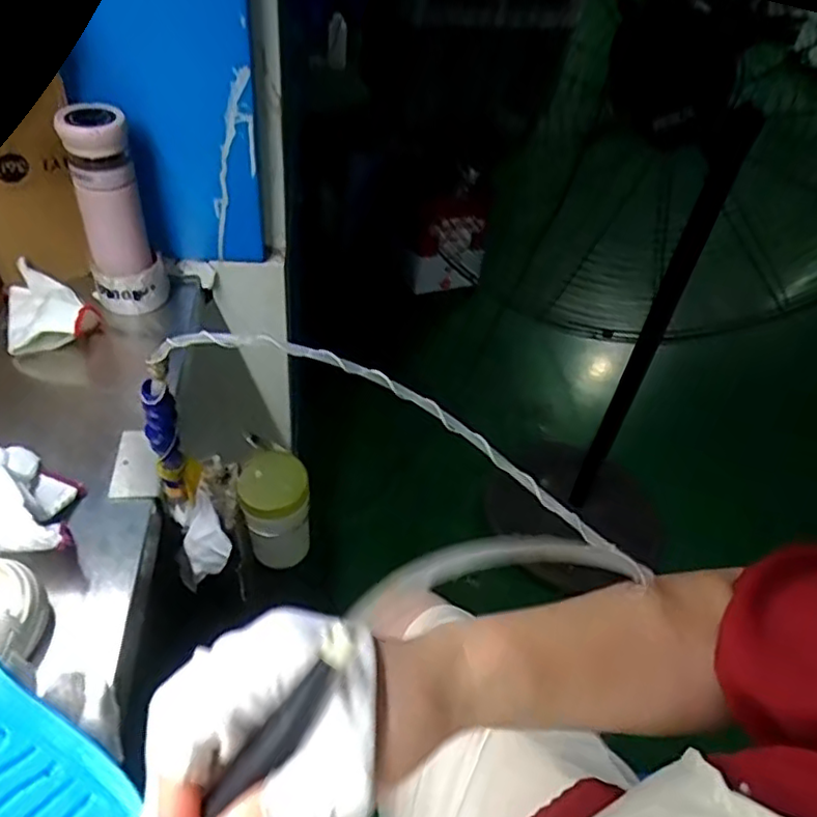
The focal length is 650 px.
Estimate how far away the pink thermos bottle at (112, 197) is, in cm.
77.4
